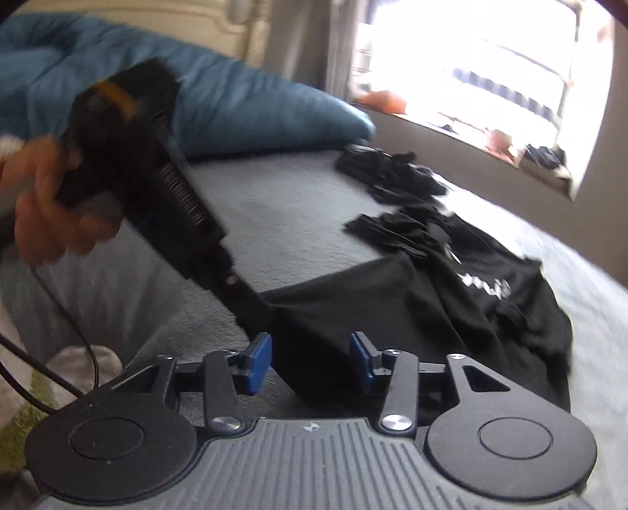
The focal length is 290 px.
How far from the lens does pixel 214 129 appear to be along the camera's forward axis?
50.5 cm

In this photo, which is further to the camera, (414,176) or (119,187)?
(414,176)

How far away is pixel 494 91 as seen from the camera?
1541mm

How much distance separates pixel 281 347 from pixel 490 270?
36.9 centimetres

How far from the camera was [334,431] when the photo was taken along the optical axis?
56 millimetres

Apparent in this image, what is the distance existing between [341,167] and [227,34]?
2.941ft

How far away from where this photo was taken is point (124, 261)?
28.2cm

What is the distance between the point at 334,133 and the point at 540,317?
27.35 inches

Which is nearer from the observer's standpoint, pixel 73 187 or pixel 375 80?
pixel 73 187

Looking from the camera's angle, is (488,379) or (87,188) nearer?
(488,379)

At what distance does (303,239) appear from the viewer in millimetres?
362

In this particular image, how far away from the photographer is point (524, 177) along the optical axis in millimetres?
1185

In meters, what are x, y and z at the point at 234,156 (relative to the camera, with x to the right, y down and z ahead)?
(-0.176, -0.255, 0.610)

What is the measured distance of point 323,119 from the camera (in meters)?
0.713

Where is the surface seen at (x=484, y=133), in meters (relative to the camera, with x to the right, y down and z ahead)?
(1.150, -0.908, 1.551)

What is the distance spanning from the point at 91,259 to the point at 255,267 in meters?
0.200

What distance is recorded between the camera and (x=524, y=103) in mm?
1455

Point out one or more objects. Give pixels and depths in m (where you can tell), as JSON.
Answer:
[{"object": "cable", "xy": [57, 379]}, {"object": "blue duvet", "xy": [236, 106], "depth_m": 0.526}]
